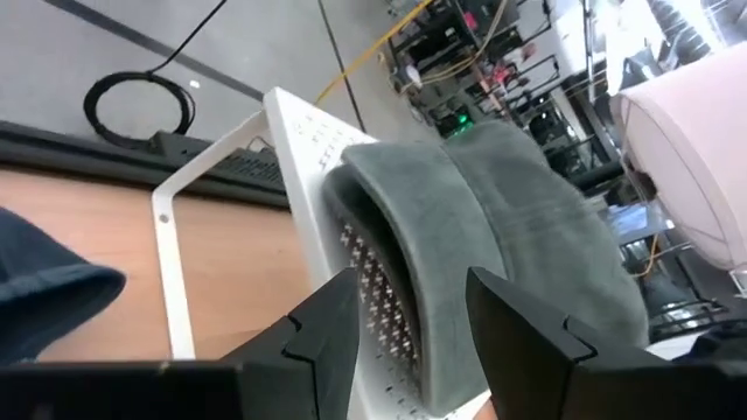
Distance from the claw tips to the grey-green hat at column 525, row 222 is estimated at 11.0 cm.
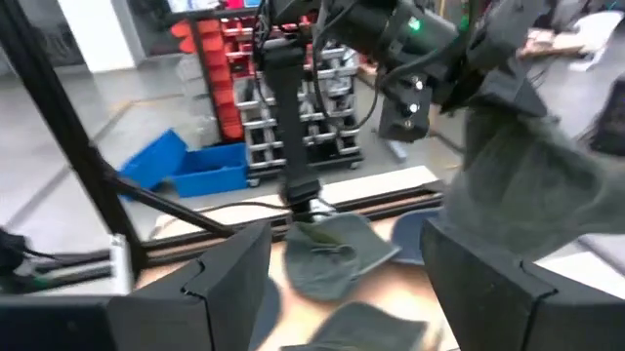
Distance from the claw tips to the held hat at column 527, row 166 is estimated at 25.0 cm.
